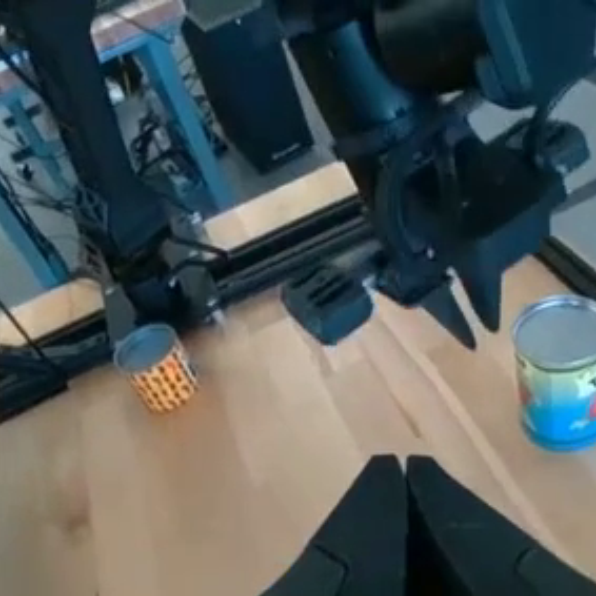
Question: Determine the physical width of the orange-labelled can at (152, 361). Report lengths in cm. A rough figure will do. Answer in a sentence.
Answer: For the orange-labelled can at (152, 361), the width is 6 cm.

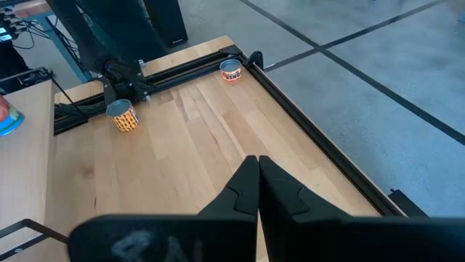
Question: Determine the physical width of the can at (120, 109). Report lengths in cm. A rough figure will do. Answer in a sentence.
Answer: For the can at (120, 109), the width is 6 cm.

